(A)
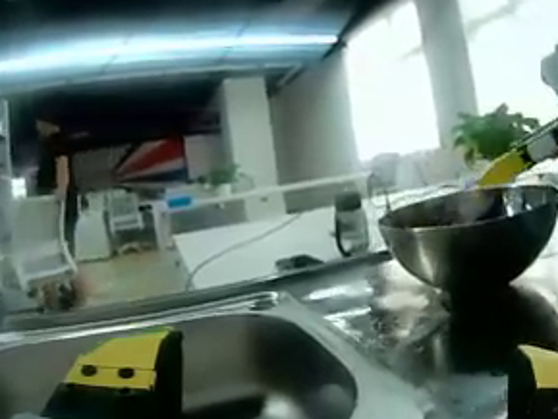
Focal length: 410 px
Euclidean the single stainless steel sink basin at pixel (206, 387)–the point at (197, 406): 0.1 ft
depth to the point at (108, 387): 0.3 ft
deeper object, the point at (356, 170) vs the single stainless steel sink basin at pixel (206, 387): The point at (356, 170)
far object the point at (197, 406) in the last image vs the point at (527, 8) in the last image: The point at (527, 8) in the last image
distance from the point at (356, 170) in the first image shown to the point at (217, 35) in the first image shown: 7.7 ft
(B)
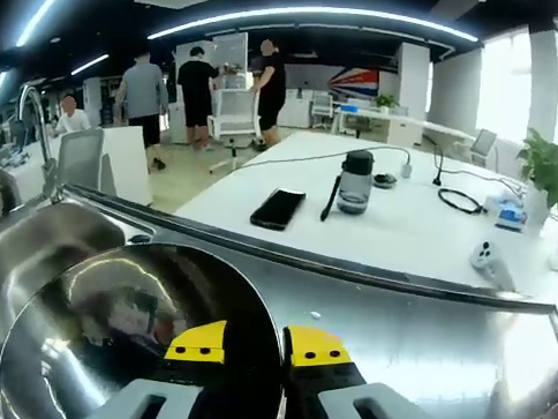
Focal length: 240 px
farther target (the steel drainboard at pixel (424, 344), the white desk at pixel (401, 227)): The white desk
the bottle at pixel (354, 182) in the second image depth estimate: 1.6 ft
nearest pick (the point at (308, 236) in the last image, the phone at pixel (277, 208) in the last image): The point at (308, 236) in the last image
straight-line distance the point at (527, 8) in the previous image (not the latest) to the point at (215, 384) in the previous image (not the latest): 10.9 ft
